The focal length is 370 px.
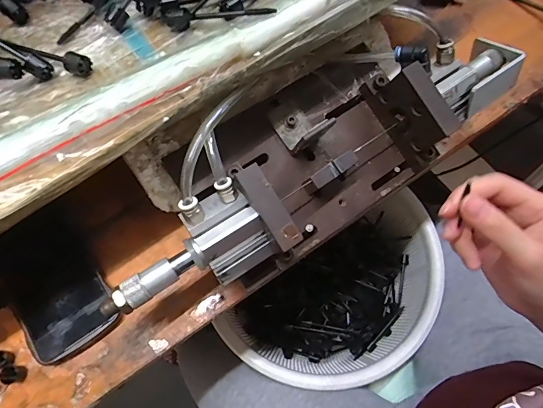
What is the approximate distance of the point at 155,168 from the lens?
0.36 m

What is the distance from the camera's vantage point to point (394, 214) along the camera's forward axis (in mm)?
622

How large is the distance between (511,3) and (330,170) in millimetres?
409

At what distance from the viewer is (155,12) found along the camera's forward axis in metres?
0.31

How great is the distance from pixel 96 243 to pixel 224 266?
0.15 m

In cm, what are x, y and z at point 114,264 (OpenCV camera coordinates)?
(-15.4, 5.9, 36.9)

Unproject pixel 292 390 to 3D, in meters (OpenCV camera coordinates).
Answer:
(0.028, 0.242, 0.487)

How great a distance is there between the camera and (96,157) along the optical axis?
26.3cm

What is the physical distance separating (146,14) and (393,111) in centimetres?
24.2

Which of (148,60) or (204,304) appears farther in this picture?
(204,304)

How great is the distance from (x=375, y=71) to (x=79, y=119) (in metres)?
0.29

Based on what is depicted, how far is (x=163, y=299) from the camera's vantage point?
1.159 feet

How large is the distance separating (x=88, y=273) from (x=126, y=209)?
2.76 inches

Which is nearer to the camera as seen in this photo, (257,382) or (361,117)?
(361,117)

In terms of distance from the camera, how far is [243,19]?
0.29 m

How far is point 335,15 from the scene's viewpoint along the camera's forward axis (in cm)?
31.0

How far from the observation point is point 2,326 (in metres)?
0.34

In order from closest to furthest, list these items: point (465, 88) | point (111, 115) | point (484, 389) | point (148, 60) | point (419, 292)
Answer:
1. point (111, 115)
2. point (148, 60)
3. point (465, 88)
4. point (484, 389)
5. point (419, 292)

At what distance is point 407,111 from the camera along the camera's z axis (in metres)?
0.35

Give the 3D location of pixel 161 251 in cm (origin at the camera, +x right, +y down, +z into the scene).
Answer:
(-10.9, 4.7, 37.2)

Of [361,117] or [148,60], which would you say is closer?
[148,60]

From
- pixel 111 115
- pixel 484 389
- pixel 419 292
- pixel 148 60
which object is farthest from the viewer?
pixel 419 292

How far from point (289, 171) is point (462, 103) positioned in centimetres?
18.1
